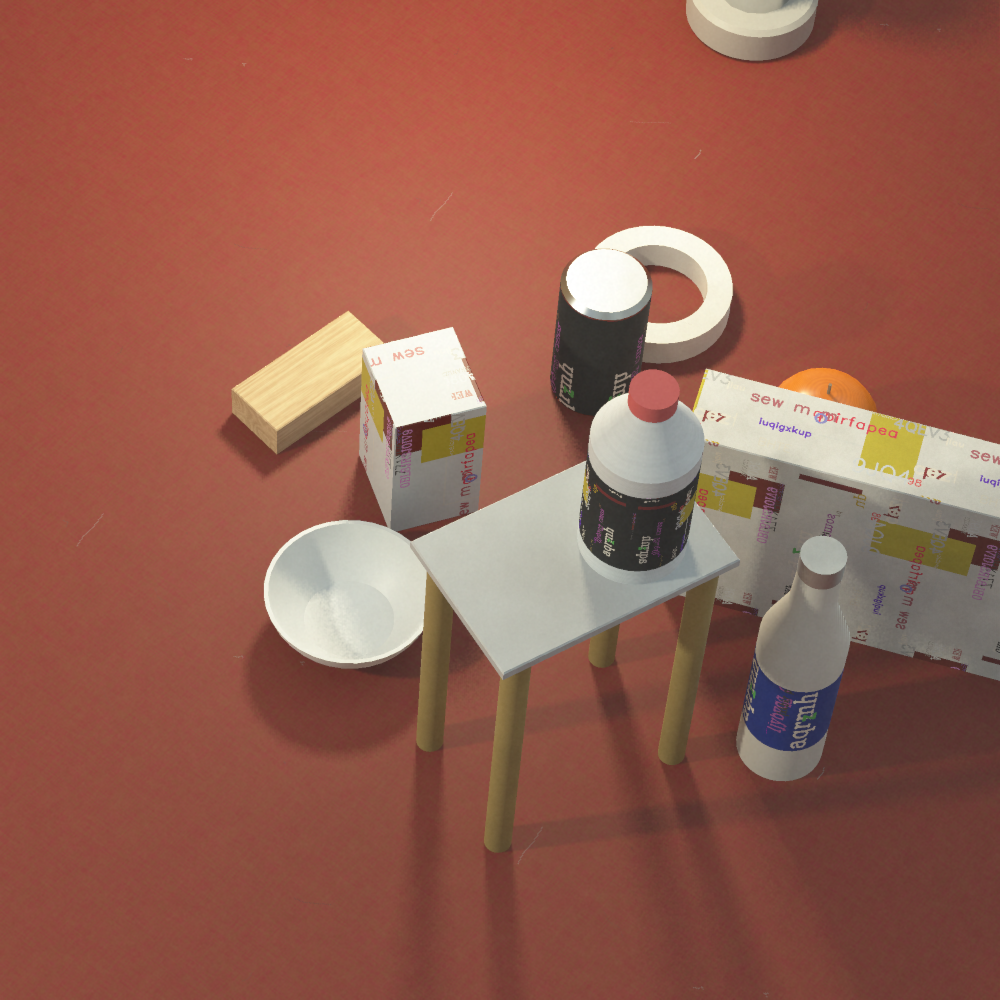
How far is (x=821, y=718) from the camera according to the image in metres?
2.21

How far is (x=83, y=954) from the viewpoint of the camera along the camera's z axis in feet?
7.10

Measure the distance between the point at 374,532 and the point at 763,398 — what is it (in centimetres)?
29.9

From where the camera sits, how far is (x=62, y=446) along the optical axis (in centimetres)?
240.1

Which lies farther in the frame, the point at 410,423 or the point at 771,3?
the point at 771,3

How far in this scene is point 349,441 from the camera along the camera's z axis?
7.930 ft

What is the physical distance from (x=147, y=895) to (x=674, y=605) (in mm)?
433

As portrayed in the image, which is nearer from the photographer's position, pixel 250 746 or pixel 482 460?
pixel 250 746

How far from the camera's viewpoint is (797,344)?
98.09 inches

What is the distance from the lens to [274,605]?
7.541ft

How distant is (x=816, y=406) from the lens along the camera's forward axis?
2.23 metres

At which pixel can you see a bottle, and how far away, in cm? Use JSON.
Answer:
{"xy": [797, 669], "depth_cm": 215.6}

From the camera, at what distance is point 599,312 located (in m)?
2.34

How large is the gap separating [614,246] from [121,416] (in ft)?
1.30

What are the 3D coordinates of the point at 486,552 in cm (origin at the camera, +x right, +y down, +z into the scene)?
(-0.8, 3.3, 207.7)

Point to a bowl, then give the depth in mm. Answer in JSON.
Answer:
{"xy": [347, 593], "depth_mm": 2335}

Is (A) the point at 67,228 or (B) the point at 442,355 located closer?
(B) the point at 442,355

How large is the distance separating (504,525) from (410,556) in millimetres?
243

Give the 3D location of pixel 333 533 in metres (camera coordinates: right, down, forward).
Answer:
(-0.117, 0.024, 2.330)
